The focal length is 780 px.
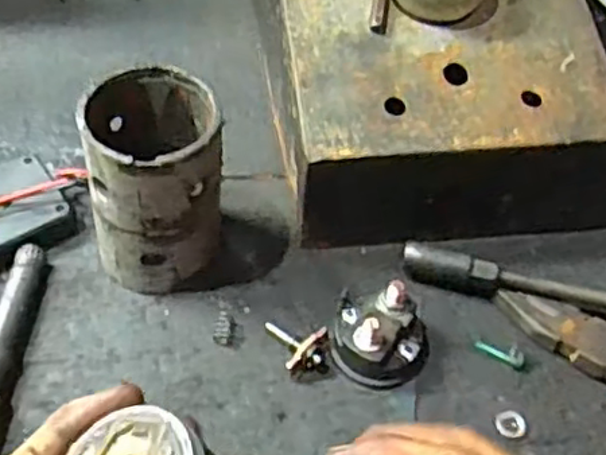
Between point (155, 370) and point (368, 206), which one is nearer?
point (155, 370)

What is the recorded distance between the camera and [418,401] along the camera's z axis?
405 millimetres

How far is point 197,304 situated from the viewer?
428 mm

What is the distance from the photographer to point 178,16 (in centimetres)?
60.0

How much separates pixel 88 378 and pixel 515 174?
0.25 meters

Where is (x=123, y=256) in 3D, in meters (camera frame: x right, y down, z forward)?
(-0.093, 0.014, 0.406)

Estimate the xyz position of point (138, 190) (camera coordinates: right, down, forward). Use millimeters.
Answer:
(-77, -18, 363)

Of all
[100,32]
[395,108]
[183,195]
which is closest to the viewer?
[183,195]

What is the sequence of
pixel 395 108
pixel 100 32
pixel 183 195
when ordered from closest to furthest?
pixel 183 195 → pixel 395 108 → pixel 100 32

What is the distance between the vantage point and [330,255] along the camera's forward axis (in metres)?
0.46

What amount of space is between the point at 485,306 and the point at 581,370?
5.6 cm

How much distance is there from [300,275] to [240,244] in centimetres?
3.9

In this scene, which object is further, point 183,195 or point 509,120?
point 509,120

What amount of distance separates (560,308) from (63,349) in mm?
261

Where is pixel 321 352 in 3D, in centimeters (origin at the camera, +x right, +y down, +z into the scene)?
(0.9, 6.1, 40.7)

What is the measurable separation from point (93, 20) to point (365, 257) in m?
0.30

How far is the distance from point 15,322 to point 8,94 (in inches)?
7.85

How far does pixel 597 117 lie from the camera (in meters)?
0.43

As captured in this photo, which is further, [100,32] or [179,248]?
[100,32]

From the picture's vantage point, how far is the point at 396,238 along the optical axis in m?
0.46

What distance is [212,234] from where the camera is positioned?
0.42 m

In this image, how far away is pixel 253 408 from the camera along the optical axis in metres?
0.40

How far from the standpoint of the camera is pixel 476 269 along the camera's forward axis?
0.43m
